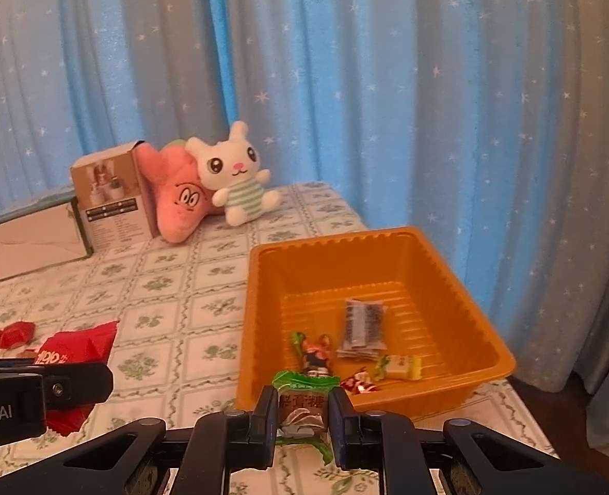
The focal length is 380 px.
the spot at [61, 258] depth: 0.68 m
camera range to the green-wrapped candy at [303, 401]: 0.13 m
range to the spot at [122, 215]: 0.70 m
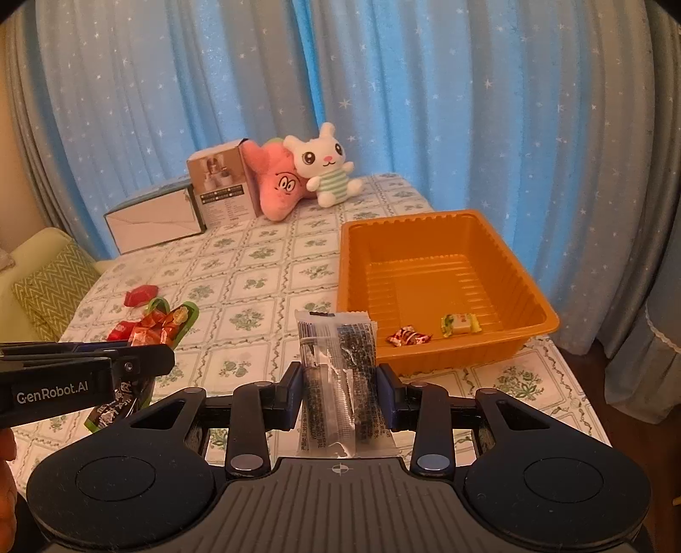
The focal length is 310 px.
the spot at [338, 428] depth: 0.13 m
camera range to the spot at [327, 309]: 0.43 m
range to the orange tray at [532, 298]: 0.29 m
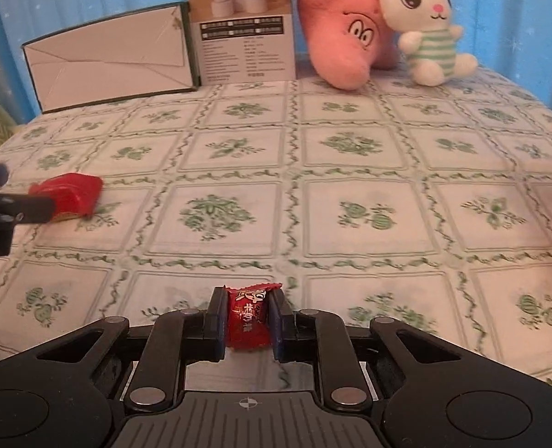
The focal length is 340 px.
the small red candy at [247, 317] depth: 0.13 m
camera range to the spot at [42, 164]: 0.31 m
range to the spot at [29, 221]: 0.17 m
